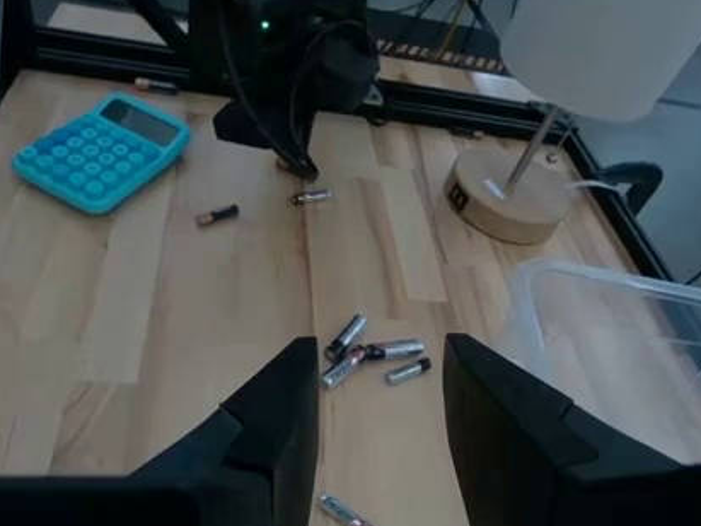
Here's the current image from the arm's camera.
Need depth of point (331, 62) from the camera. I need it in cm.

46.6 cm

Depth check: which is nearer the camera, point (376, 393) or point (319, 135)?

point (376, 393)

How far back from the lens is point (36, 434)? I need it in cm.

36.0 cm

